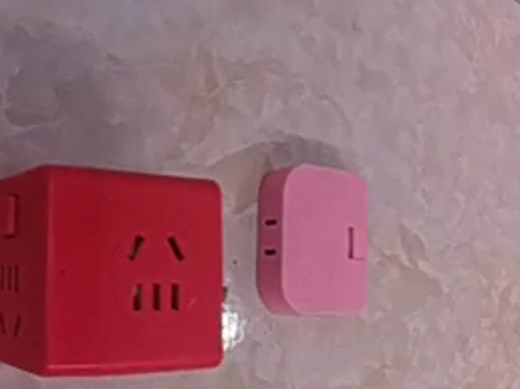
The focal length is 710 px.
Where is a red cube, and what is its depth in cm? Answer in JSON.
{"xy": [99, 258], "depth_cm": 19.2}
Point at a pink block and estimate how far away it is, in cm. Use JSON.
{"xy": [311, 261], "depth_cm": 29.7}
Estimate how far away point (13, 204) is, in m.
0.204
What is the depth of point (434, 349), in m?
0.359
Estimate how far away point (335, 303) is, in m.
0.301
